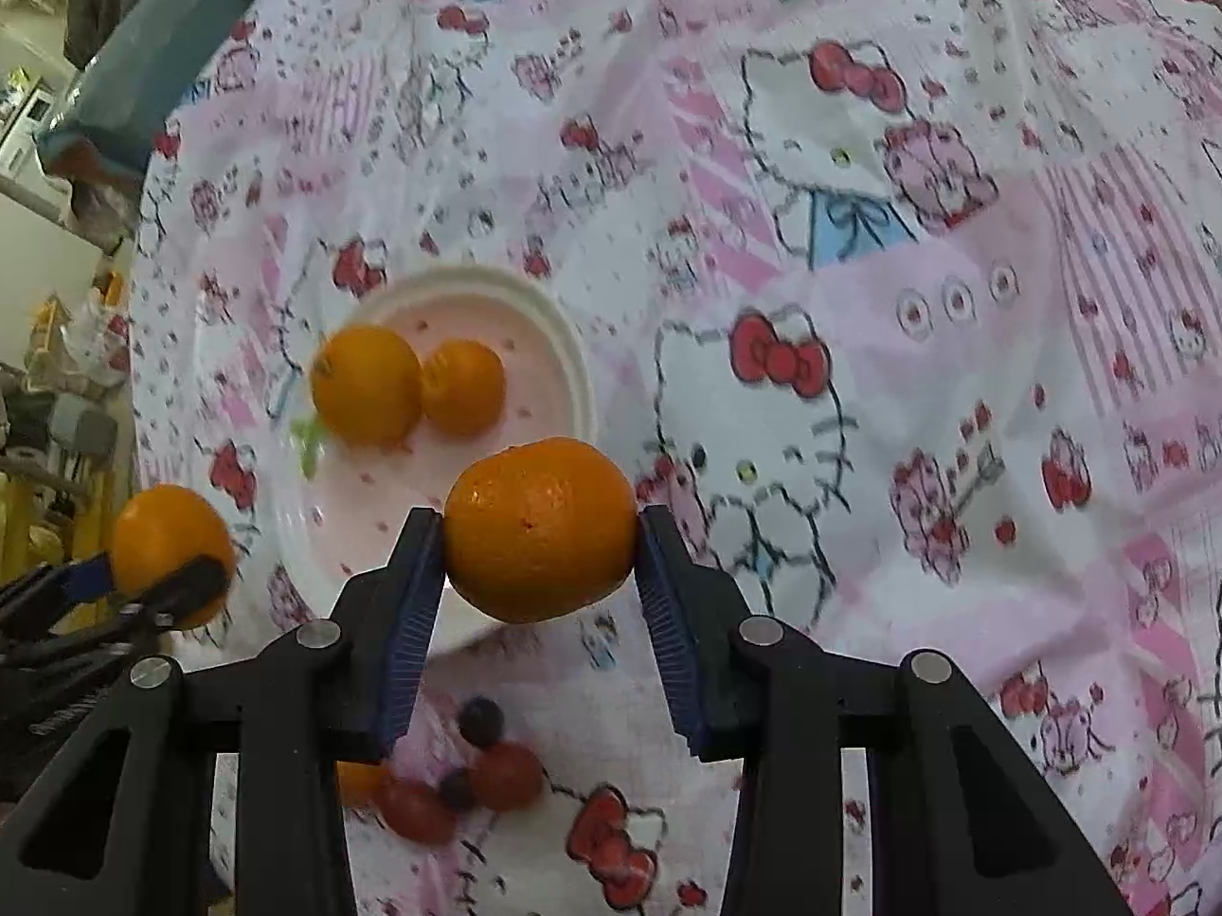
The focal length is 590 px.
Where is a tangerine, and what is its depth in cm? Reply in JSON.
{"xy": [539, 525], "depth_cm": 11.0}
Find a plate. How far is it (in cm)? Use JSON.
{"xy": [350, 512], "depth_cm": 30.8}
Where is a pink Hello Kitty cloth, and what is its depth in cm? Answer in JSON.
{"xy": [891, 123], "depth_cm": 22.1}
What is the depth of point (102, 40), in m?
0.604
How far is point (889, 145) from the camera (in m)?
0.221
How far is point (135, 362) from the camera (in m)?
0.433
